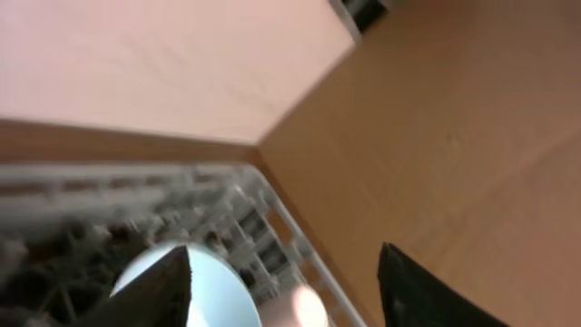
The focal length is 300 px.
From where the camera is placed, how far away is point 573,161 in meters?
0.49

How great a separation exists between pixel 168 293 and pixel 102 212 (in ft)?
0.88

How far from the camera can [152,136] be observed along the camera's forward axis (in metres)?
0.51

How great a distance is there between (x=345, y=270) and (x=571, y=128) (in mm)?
495

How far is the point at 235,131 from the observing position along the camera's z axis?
66.7 centimetres

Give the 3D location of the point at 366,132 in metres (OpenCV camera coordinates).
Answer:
(0.173, -0.066, 0.651)

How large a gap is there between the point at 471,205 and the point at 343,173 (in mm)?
259

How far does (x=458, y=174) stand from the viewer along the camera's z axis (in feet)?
1.86

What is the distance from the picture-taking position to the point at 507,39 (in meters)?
0.53

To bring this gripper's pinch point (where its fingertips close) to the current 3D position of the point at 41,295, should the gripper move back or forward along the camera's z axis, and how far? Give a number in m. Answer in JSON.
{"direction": "forward", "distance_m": 0.148}

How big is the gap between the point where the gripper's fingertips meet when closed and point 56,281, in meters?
0.27

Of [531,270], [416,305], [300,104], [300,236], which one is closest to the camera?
[416,305]

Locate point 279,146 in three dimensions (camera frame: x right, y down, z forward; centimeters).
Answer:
(-2.2, -3.9, 75.4)

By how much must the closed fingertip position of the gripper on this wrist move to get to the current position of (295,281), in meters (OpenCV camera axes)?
(0.012, 0.142, 0.342)

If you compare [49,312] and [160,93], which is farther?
[160,93]

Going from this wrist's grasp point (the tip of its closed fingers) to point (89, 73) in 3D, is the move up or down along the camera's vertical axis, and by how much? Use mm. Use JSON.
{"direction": "up", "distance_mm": 142}

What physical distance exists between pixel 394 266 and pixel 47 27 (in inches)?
14.80

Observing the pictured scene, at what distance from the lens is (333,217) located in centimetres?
68.7

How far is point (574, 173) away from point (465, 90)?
0.22 metres

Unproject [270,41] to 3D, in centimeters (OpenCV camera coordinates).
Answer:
(-3.0, -20.6, 50.4)

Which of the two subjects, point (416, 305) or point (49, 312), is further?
point (49, 312)

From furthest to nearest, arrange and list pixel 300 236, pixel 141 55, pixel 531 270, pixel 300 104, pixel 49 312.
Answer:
pixel 300 104 > pixel 531 270 > pixel 300 236 > pixel 141 55 > pixel 49 312

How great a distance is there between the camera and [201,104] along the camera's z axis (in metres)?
0.53

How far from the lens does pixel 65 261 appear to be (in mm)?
271

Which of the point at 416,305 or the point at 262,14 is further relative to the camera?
the point at 262,14

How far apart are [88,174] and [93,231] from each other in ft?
0.28

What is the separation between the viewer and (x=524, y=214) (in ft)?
1.71
